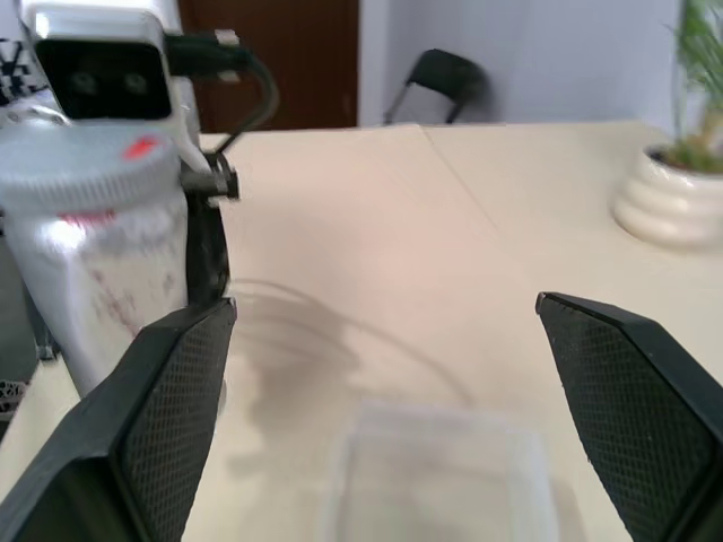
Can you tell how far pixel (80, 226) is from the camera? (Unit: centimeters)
Depth: 10.9 centimeters.
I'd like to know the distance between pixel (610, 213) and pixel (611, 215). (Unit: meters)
Around 0.005 meters, point to point.
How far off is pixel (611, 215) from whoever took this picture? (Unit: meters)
Around 0.477 meters.
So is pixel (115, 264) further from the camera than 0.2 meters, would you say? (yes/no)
no
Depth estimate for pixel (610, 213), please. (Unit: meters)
Close to 0.481 meters.
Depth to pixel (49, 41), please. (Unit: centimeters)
14.0 centimeters.
